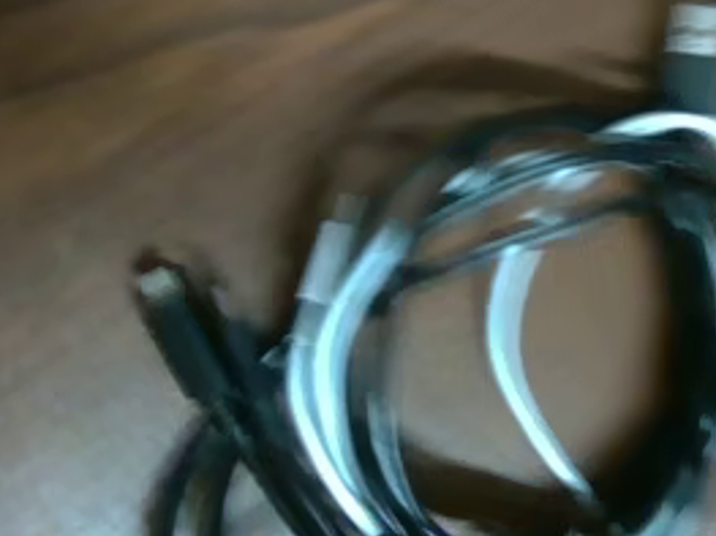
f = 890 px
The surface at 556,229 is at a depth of 216 millimeters.
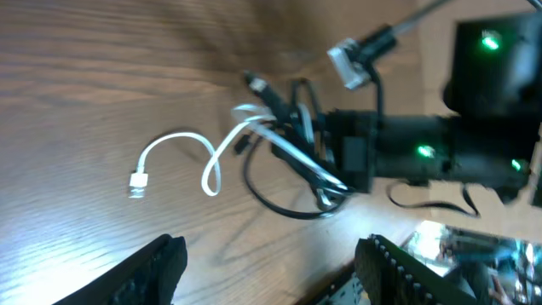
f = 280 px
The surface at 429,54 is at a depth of 755 millimeters.
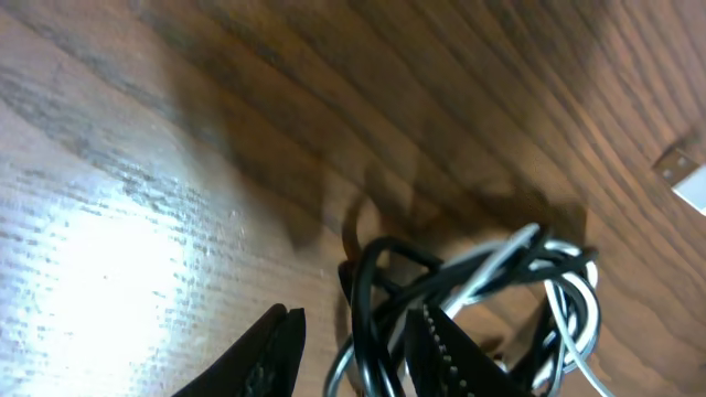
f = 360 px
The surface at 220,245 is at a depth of 102 millimeters.
